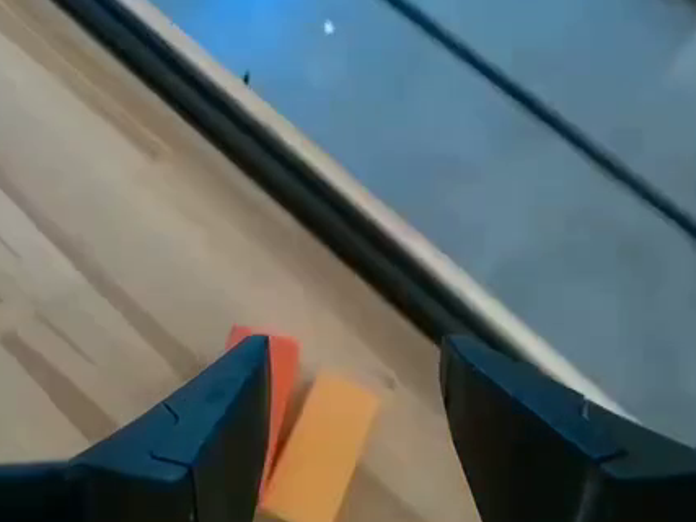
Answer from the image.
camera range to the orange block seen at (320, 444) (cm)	21
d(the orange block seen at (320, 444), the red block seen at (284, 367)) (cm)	3
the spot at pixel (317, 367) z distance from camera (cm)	25
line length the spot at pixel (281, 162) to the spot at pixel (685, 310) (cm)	154
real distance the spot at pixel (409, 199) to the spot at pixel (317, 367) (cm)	117
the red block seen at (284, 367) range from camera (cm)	21
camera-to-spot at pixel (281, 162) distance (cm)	27
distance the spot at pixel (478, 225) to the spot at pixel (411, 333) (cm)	118
